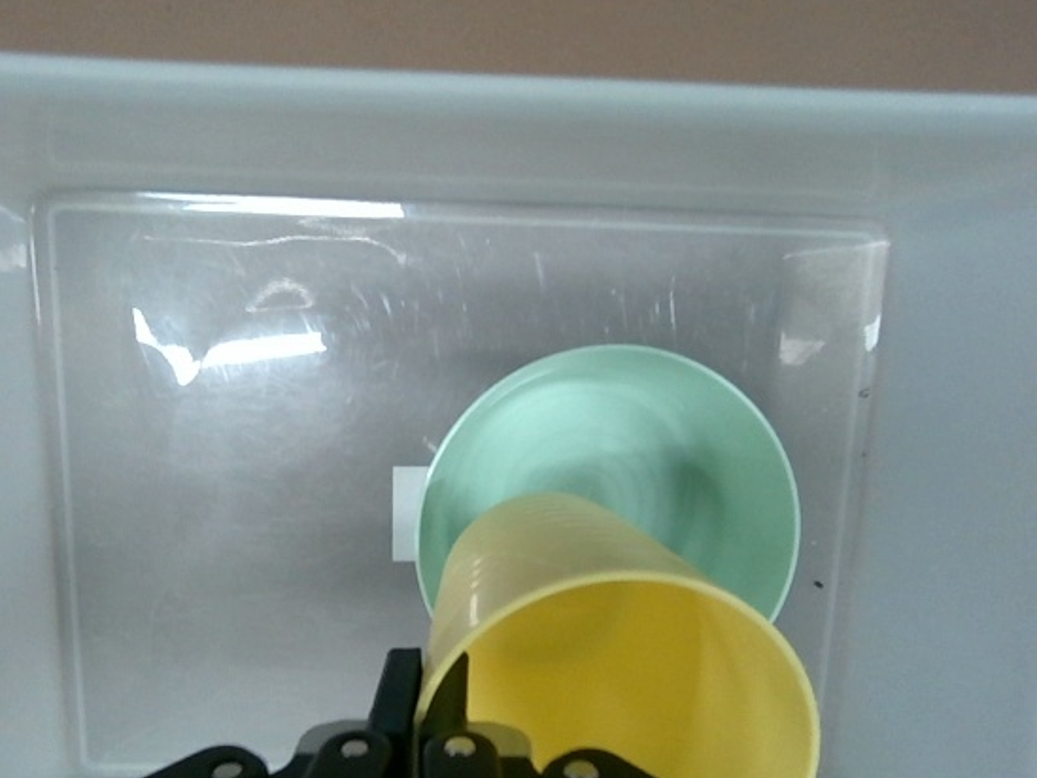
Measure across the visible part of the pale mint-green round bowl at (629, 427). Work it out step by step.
Physical span ≈ 12.5 cm
Opposite edges: (430, 474), (796, 486)
Span in pixels = √((796 − 430)² + (486 − 474)²) = 366 px
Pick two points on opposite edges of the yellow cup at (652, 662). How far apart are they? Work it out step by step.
Physical span ≈ 8.3 cm
Opposite edges: (440, 593), (817, 717)
Span in pixels = √((817 − 440)² + (717 − 593)²) = 397 px
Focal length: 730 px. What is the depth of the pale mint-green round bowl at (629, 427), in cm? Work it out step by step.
Distance from the camera = focal length × physical span ÷ span in pixels = 730 × 12.5 ÷ 366 = 24.9 cm
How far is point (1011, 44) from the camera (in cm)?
25.2
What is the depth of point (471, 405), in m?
0.254
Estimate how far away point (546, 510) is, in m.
0.220
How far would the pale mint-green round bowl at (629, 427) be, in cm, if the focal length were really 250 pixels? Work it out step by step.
Distance from the camera = focal length × physical span ÷ span in pixels = 250 × 12.5 ÷ 366 = 8.5 cm
